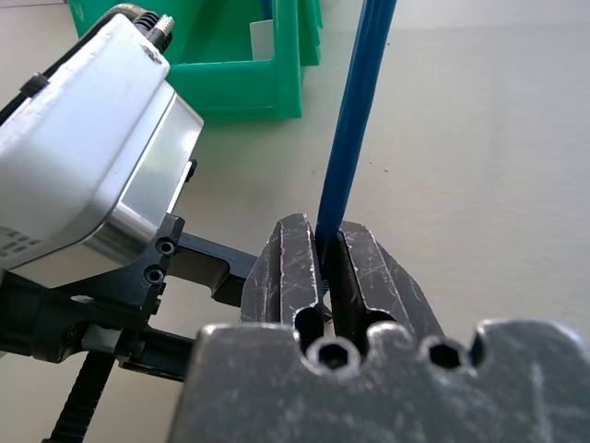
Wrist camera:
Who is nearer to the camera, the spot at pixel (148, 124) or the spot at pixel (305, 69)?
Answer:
The spot at pixel (148, 124)
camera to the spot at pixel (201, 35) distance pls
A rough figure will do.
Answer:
27 centimetres
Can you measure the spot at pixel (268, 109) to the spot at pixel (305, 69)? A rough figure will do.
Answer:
6 centimetres
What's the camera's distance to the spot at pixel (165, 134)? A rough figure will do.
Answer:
8 centimetres
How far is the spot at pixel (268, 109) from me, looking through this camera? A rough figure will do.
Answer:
20 centimetres
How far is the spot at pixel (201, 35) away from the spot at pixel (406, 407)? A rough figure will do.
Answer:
29 centimetres
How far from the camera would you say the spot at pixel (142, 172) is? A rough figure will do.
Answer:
7 centimetres
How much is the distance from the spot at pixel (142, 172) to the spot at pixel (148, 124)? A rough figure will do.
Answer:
1 centimetre
